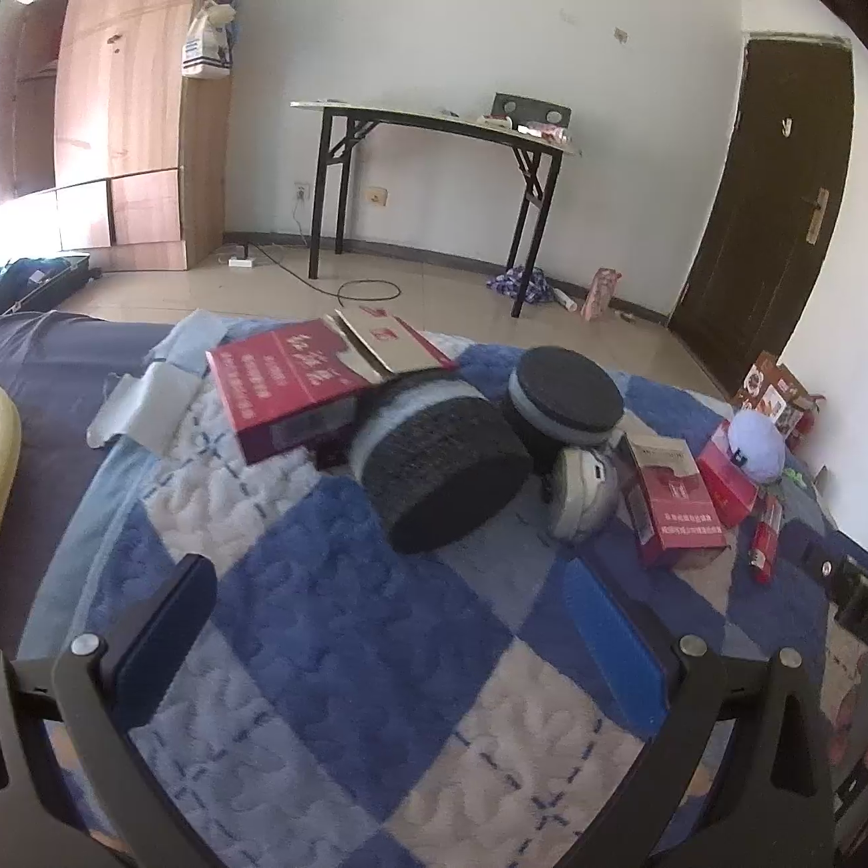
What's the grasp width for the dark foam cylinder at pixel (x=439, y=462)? Best guess: 59 millimetres.
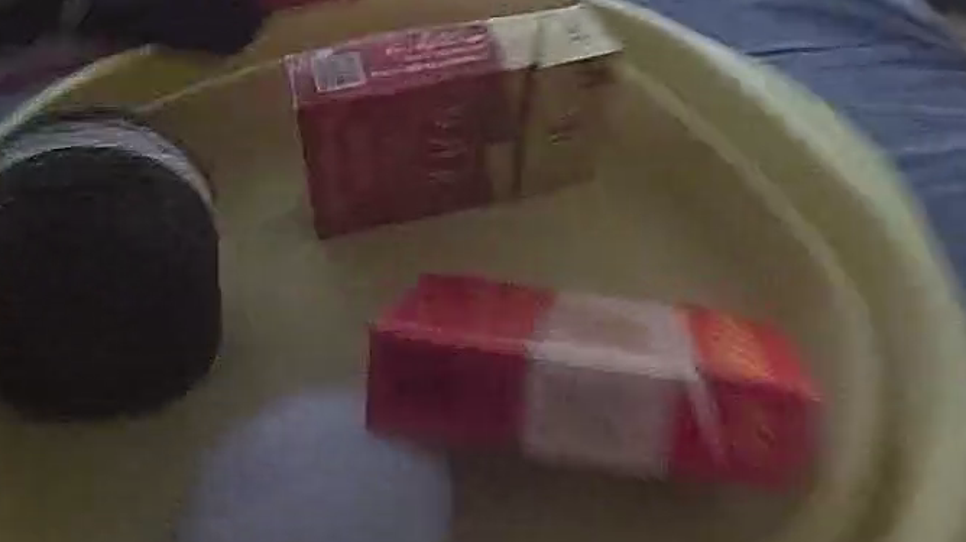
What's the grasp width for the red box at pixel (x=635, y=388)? Best guess: 43 millimetres.
